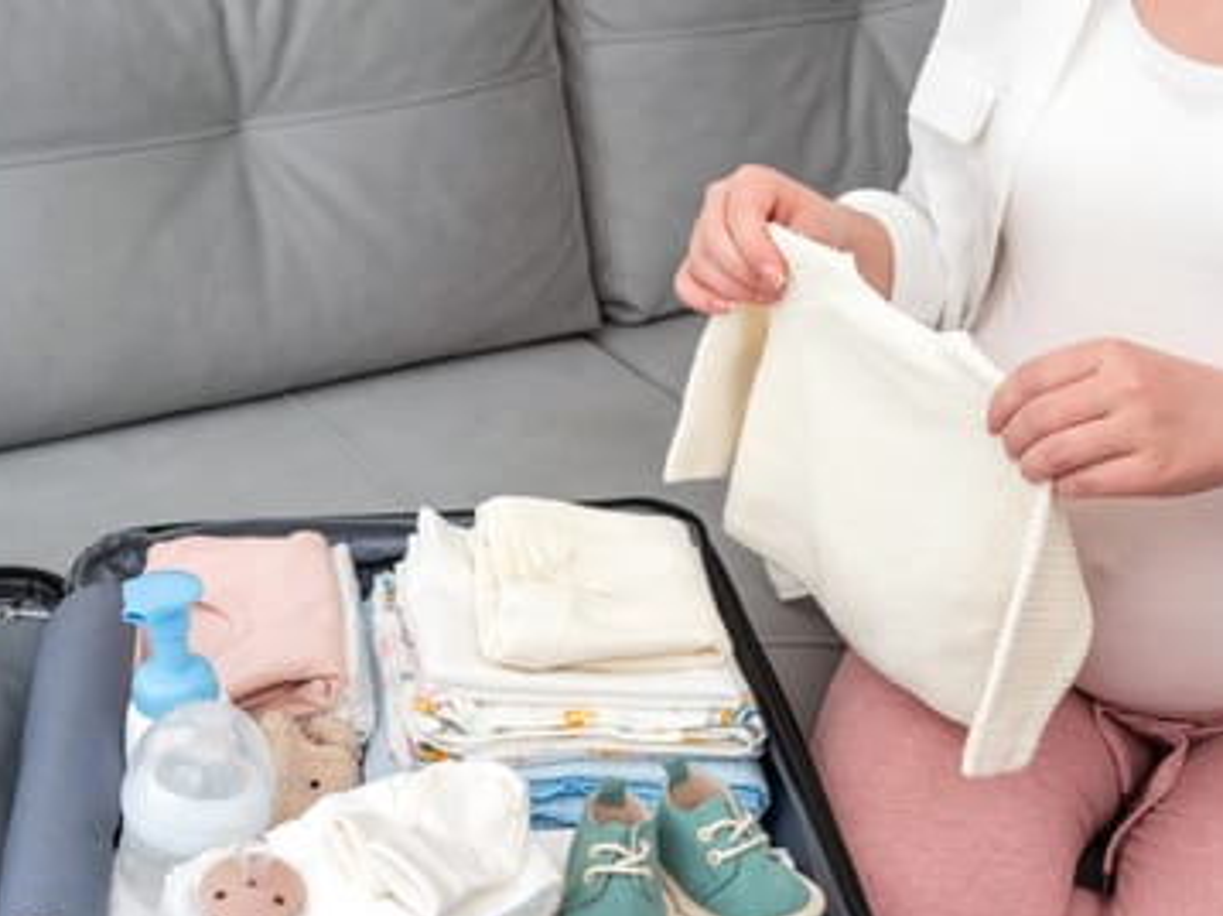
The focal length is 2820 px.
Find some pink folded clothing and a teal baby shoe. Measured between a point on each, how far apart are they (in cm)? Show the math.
Pink folded clothing: at (264, 616), depth ≈ 145.1 cm
Teal baby shoe: at (613, 893), depth ≈ 127.9 cm
Offset in the image plane ≈ 22.2 cm
Depth offset = 145.1 − 127.9 = 17.2 cm
Total distance = √(offset in the image plane² + depth offset²) = √(22.2² + 17.2²) = 28.1 cm
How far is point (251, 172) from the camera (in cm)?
182.7
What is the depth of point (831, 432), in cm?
140.8
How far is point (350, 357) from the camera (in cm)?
188.7
